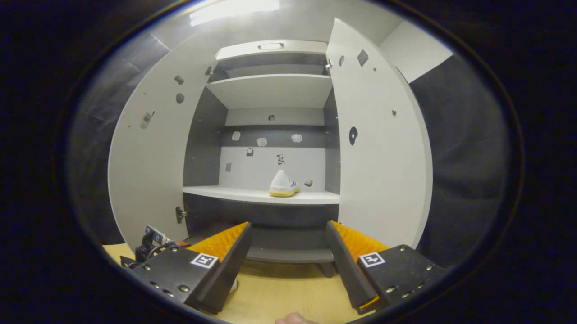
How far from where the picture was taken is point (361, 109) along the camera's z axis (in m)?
0.23

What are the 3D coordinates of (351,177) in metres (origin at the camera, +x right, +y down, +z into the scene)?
(0.131, 0.028, 0.285)

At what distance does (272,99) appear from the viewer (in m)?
0.60

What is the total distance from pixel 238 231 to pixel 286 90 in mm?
582

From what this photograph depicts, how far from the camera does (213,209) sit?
0.54 metres

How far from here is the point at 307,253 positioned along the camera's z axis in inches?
13.36

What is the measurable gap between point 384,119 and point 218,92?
0.63 metres

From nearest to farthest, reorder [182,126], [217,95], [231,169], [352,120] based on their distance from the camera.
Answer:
1. [352,120]
2. [182,126]
3. [217,95]
4. [231,169]

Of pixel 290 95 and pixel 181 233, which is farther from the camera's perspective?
pixel 290 95

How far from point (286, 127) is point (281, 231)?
51.8 centimetres

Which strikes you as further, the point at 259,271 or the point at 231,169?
the point at 231,169

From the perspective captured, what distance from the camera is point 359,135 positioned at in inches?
9.67

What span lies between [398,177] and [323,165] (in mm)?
505

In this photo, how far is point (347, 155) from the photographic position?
309 mm

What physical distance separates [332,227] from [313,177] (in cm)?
51.6

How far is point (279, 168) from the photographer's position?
0.65 meters

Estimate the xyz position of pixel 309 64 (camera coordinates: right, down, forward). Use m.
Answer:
(0.090, -0.524, 0.501)

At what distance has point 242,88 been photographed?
1.630ft

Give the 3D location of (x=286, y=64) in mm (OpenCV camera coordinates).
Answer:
(-14, -526, 507)

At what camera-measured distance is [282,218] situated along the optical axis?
1.923 ft

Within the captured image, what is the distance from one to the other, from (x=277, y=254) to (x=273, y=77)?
660 millimetres

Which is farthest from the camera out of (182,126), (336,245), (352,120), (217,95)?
(217,95)

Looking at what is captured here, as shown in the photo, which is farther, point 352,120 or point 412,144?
point 352,120
